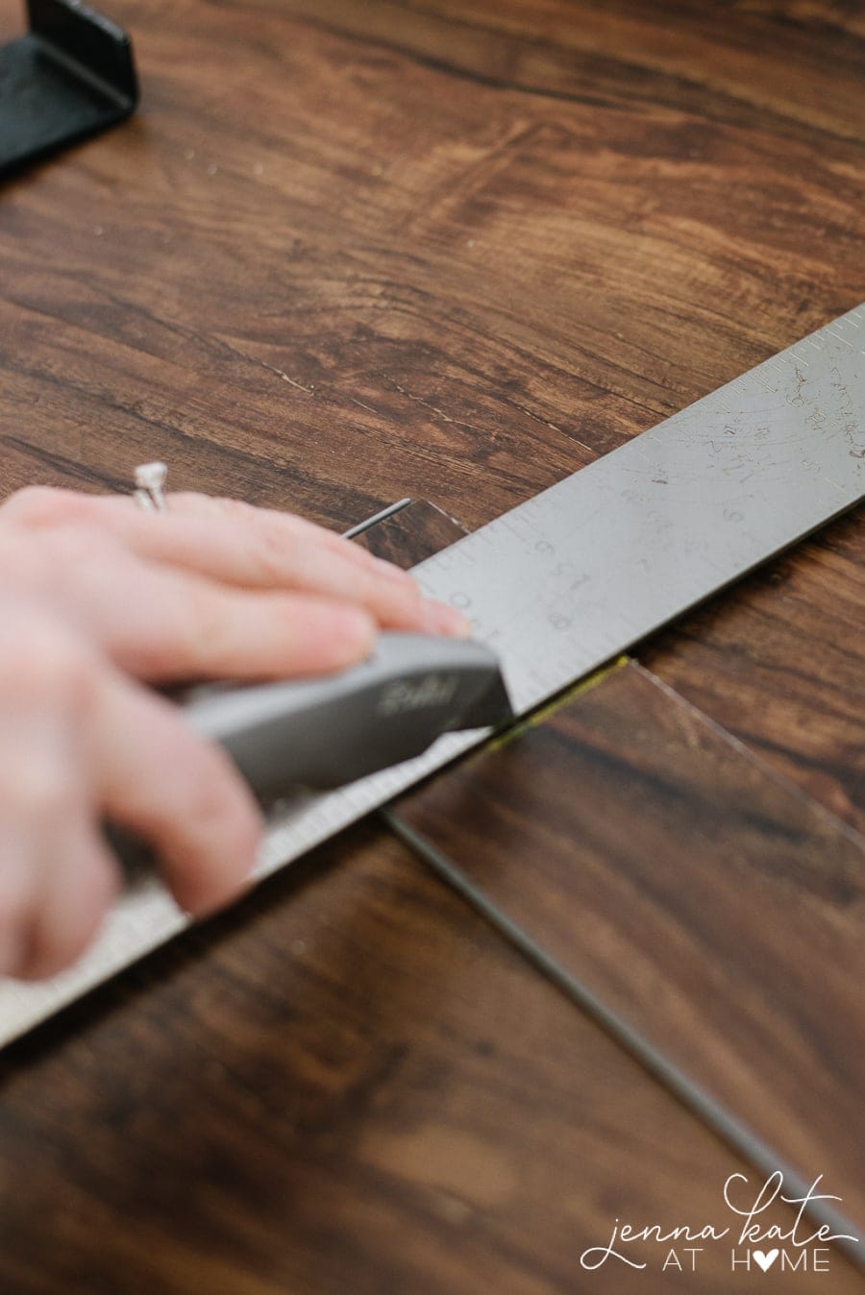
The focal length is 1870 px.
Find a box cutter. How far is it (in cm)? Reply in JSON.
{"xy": [353, 714], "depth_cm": 48.6}
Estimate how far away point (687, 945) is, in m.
0.505
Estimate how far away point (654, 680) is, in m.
0.569
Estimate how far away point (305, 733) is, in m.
0.476
